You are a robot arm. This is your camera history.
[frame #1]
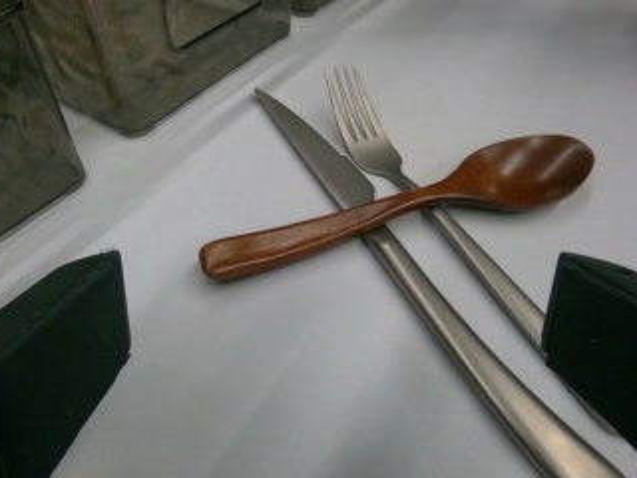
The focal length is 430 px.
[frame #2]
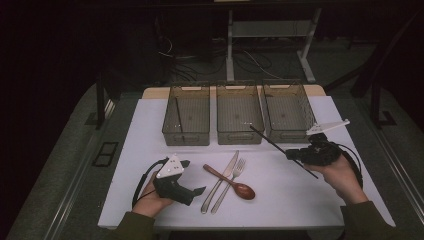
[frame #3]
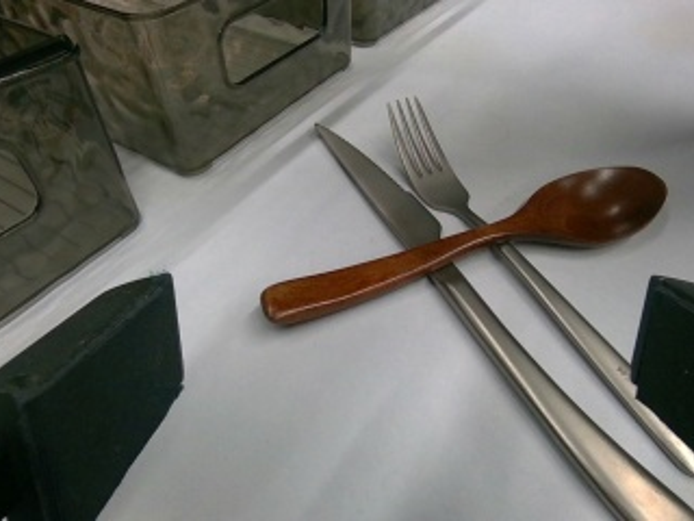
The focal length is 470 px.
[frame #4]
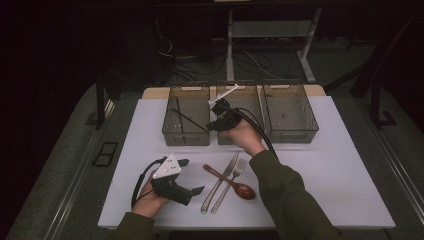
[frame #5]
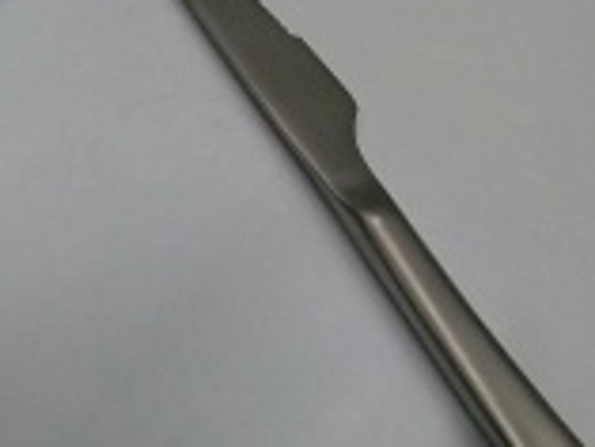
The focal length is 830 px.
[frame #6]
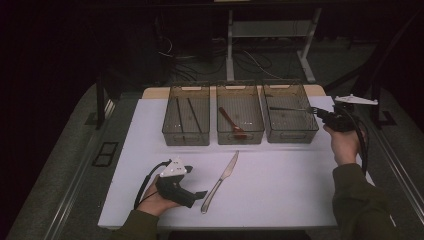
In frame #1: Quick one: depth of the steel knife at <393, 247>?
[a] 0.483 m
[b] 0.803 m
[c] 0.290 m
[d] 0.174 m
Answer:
d
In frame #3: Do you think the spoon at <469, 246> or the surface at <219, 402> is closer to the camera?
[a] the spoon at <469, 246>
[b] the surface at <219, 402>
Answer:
b
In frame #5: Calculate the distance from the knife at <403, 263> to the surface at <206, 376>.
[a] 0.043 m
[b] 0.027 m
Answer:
a
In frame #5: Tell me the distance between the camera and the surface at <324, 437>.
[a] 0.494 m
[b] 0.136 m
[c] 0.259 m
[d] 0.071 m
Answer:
b
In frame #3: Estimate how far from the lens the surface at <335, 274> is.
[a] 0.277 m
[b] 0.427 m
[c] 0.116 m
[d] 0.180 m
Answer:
d
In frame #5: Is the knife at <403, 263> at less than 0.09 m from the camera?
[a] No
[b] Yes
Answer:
a
